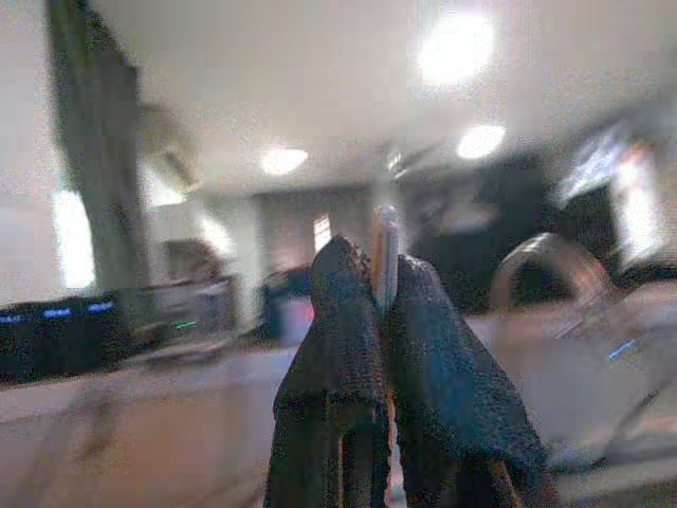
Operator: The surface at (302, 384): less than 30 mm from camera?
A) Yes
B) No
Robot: B) No
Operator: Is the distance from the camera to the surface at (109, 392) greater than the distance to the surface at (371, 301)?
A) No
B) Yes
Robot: B) Yes
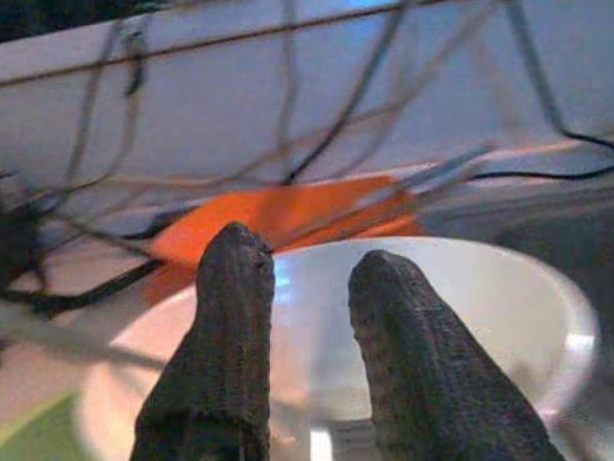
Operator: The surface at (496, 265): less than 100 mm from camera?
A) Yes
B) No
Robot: B) No
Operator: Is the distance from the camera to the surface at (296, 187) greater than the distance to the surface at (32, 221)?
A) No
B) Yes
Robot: A) No
